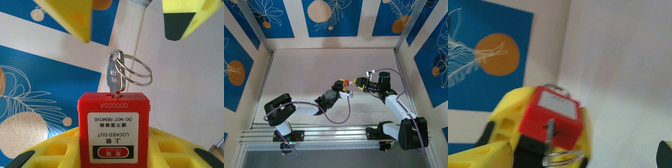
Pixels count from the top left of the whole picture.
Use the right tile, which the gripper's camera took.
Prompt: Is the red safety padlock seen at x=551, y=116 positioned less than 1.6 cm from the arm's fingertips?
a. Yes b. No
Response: b

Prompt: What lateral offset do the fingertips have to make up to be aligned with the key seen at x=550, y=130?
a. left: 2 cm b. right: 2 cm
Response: a

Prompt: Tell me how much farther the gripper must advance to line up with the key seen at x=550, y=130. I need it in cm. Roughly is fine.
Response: 2 cm

